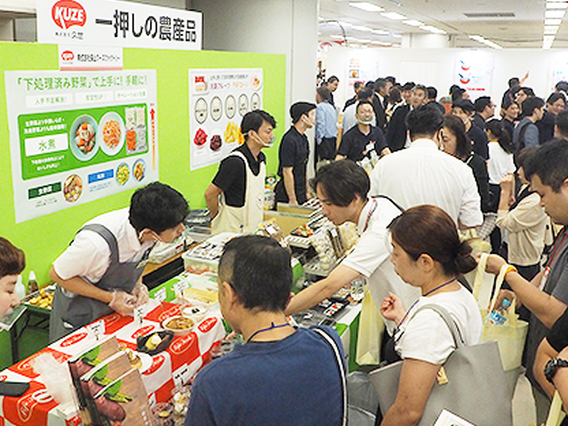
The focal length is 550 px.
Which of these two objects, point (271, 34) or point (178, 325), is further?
point (271, 34)

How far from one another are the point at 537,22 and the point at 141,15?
1179 centimetres

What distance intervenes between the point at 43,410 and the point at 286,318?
104cm

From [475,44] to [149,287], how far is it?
75.5 ft

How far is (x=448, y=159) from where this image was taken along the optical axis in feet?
12.2

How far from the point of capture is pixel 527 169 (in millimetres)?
2718

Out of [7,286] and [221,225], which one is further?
[221,225]

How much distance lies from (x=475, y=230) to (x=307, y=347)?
11.8 feet

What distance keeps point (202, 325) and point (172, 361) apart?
1.03 ft

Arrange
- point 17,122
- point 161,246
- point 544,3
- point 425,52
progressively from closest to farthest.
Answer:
point 17,122 < point 161,246 < point 544,3 < point 425,52

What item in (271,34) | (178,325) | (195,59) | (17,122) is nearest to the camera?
(178,325)

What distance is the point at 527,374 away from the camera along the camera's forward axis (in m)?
2.75

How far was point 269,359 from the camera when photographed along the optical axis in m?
1.60

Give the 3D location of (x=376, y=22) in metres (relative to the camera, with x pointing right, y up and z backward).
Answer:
(2.39, 4.95, -14.11)

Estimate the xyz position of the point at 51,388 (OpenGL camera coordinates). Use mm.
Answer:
(-918, -689, -2178)

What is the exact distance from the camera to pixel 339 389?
175 centimetres

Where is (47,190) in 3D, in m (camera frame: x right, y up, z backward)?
(-1.66, 0.16, -3.78)

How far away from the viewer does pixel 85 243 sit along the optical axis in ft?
8.62

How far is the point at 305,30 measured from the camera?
818 cm

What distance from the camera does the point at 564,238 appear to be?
102 inches

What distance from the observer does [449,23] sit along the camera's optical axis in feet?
45.9

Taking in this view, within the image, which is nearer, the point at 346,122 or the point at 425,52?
the point at 346,122

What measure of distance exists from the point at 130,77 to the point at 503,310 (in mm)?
3292
